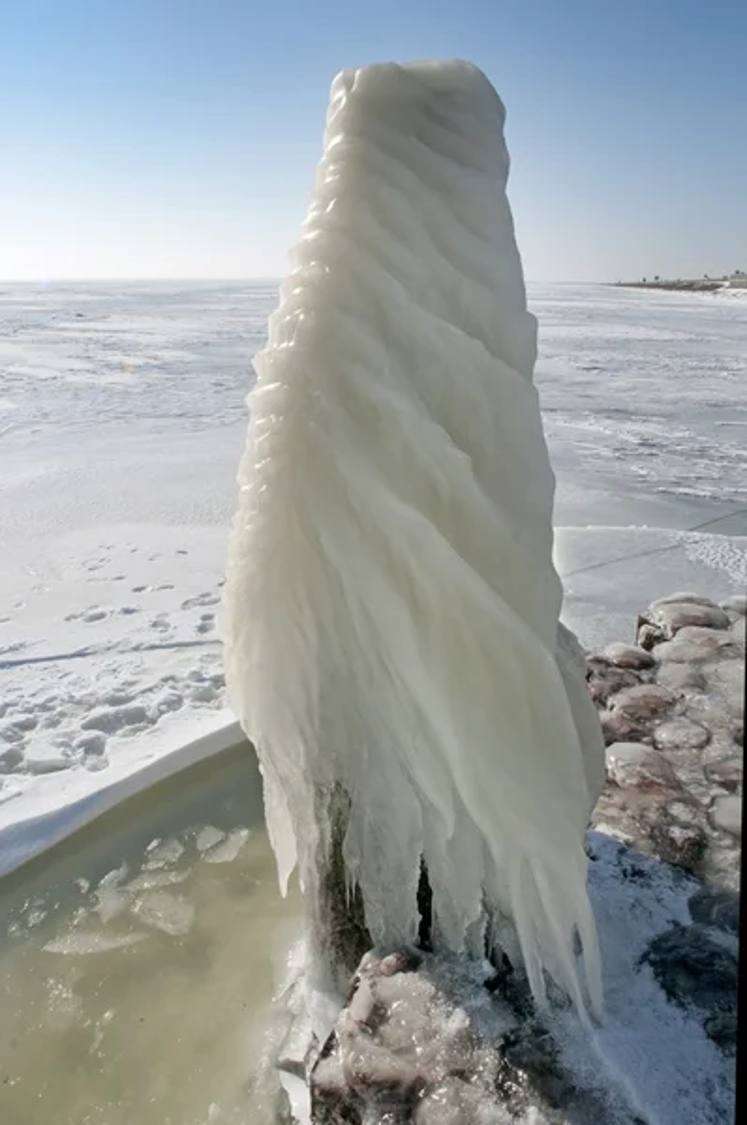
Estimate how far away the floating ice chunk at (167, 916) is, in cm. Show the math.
Edges: (131, 912), (195, 912)
True span ≈ 22.9 cm
Apparent span = 195 − 131 = 64 px
Focal length ≈ 830 px
Depth = focal length × true span ÷ apparent span = 830 × 22.9 ÷ 64 = 297.0 cm
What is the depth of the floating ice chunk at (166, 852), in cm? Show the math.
Edges: (141, 867), (184, 845)
True span ≈ 19.1 cm
Apparent span = √((184 − 141)² + (867 − 845)²) = 48 px
Depth = focal length × true span ÷ apparent span = 830 × 19.1 ÷ 48 = 330.3 cm
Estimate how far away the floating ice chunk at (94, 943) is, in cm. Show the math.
Edges: (46, 944), (138, 943)
True span ≈ 31.8 cm
Apparent span = √((138 − 46)² + (944 − 943)²) = 92 px
Depth = focal length × true span ÷ apparent span = 830 × 31.8 ÷ 92 = 286.9 cm
